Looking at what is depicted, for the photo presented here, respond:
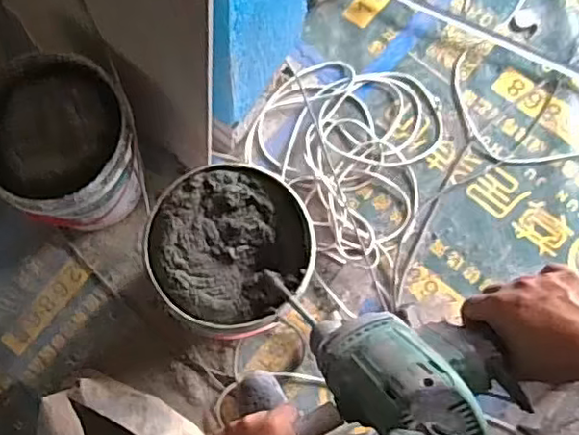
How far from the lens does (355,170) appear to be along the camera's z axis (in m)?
1.512

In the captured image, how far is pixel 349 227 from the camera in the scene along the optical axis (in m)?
1.473

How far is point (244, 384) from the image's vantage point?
136.8 cm

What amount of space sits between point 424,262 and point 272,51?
0.593 meters

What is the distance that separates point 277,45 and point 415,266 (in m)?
0.587

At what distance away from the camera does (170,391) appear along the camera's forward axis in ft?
4.522

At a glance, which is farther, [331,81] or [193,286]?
[331,81]

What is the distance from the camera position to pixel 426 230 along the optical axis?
150.1 centimetres

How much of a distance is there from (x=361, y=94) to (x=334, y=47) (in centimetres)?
13.3

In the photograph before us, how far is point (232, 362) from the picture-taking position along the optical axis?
4.581ft

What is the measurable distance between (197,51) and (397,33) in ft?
2.617

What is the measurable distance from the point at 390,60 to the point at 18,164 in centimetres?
90.9

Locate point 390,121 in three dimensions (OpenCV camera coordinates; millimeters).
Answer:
(221, -216, 1548)

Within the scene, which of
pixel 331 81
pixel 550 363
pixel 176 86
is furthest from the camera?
pixel 331 81

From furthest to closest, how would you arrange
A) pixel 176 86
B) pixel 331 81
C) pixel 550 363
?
pixel 331 81 > pixel 176 86 > pixel 550 363

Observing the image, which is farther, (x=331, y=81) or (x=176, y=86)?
(x=331, y=81)

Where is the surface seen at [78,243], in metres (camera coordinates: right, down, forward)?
(-0.510, 0.062, 1.419)

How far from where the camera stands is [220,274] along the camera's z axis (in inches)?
44.42

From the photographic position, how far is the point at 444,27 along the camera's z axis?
1.585 metres

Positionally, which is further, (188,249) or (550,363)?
(188,249)

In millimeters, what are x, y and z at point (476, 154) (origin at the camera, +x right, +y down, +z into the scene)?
(414, -135, 1548)

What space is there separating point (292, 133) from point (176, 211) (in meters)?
0.486

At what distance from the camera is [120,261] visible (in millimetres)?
1419
